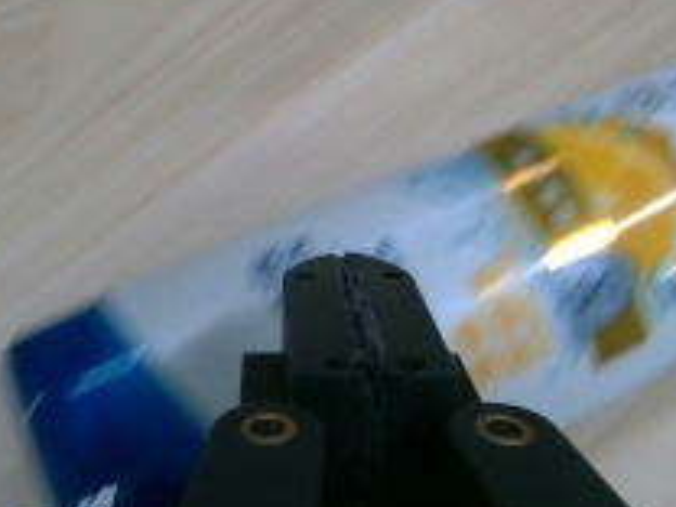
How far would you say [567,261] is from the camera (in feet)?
0.470

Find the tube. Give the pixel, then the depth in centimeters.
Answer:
[599, 232], 14.6 centimeters

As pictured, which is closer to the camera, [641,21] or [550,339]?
[550,339]

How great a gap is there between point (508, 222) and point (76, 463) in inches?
3.64

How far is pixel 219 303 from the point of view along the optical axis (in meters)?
0.121

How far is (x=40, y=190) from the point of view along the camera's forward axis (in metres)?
0.170

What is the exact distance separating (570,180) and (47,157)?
124 millimetres

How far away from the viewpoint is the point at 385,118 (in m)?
0.190

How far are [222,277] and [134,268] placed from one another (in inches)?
1.75

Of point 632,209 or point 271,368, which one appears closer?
point 271,368

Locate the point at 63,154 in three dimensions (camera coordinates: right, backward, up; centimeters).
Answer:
(-7.0, -17.5, 2.5)

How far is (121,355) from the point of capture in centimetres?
11.2

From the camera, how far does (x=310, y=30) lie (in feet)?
0.656

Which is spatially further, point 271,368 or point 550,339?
point 550,339

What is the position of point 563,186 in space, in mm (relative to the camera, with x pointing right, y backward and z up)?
(46, -149, 14)

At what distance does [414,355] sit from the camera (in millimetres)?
82

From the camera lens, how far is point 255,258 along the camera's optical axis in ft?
0.449
